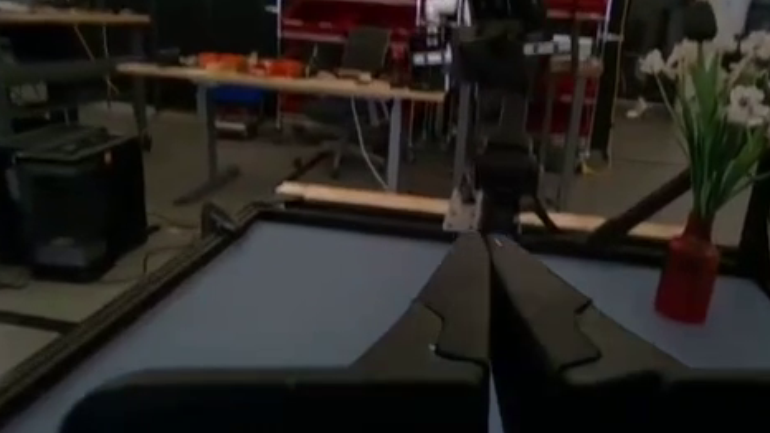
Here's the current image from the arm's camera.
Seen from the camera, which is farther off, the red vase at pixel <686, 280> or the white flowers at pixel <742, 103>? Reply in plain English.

Between the red vase at pixel <686, 280> and the white flowers at pixel <742, 103>, the more distant from the lens is the red vase.

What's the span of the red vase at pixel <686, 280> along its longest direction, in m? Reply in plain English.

The object referred to as the red vase at pixel <686, 280> is roughly 0.12 m long.

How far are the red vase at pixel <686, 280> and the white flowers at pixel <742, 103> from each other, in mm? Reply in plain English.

The vector from the red vase at pixel <686, 280> to the white flowers at pixel <742, 103> has a length of 224 mm.

